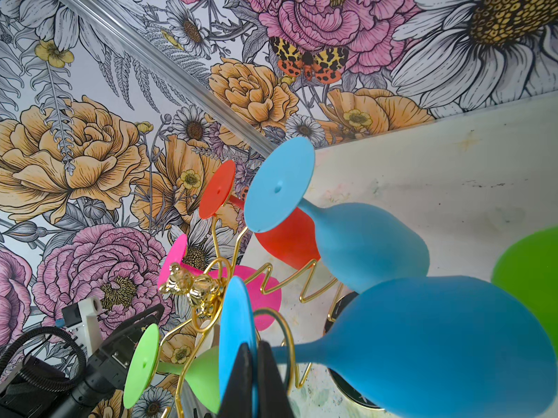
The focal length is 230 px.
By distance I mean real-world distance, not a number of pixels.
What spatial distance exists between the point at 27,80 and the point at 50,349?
2.035ft

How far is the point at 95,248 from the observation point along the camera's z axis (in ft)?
1.896

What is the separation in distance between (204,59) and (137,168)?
327mm

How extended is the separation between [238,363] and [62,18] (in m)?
0.827

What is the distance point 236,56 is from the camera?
55.1 centimetres

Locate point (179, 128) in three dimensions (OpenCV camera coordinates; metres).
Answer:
(-0.306, -0.227, 0.694)

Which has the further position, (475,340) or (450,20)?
(450,20)

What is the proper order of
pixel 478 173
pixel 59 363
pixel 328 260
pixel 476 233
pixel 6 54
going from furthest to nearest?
pixel 59 363, pixel 6 54, pixel 478 173, pixel 476 233, pixel 328 260

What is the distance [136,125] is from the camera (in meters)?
0.626

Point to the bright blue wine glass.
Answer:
(237, 333)

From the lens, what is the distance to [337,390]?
1.241 ft

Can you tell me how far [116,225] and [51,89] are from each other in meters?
0.336

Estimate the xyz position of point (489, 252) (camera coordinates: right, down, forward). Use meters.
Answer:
(0.267, 0.053, 0.331)

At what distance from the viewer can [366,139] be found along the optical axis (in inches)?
22.92

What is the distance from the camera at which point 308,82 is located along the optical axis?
53.8 cm

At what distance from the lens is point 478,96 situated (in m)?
0.429

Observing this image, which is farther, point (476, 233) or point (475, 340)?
point (476, 233)

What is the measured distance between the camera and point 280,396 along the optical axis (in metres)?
0.064
